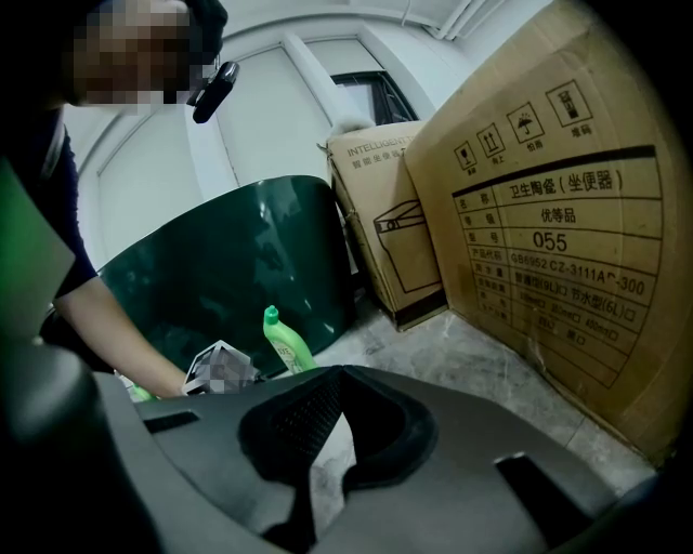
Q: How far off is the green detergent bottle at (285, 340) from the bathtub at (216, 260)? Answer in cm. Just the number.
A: 25.3
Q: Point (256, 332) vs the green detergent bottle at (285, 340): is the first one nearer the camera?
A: no
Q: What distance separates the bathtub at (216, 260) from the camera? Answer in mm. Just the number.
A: 327
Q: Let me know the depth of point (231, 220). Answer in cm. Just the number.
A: 32.1
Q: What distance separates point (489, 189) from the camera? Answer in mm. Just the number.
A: 157
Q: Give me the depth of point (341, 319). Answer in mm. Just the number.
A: 538
